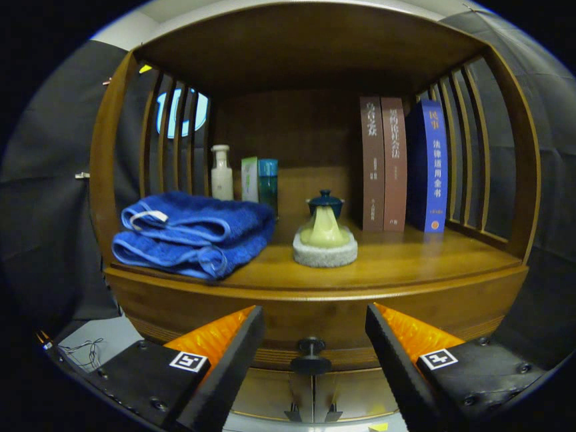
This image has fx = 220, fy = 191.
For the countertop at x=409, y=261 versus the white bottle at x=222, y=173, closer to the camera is the countertop.
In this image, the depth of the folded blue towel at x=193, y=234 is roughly 21.2 centimetres.
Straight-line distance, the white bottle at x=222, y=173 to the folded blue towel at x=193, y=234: 23.6 centimetres.
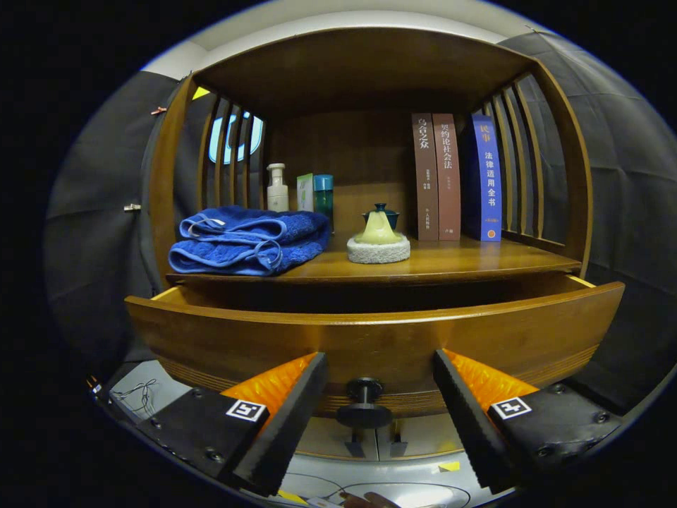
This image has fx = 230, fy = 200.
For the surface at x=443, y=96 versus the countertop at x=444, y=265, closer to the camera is the countertop at x=444, y=265.
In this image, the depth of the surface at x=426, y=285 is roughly 19.6 centimetres.
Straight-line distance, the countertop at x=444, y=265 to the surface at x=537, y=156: 26.1 centimetres.
